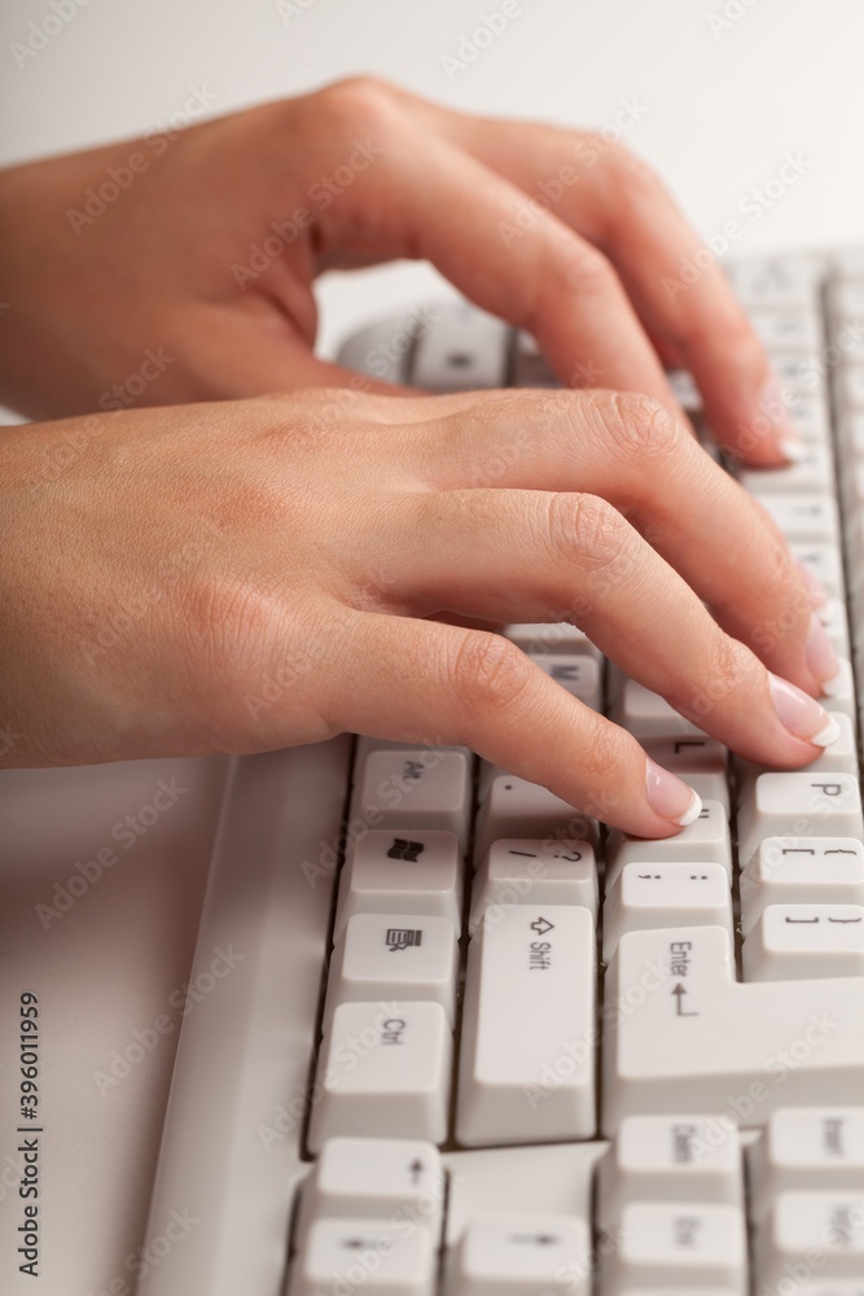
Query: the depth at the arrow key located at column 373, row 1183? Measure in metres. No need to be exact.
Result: 0.31
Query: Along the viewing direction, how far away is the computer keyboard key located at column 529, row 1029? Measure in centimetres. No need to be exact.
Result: 32
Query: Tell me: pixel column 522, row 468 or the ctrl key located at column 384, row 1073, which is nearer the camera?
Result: ctrl key located at column 384, row 1073
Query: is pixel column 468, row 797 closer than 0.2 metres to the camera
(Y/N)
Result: N.
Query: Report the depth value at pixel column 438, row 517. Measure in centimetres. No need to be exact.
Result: 36
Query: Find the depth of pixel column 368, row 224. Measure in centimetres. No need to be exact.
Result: 45
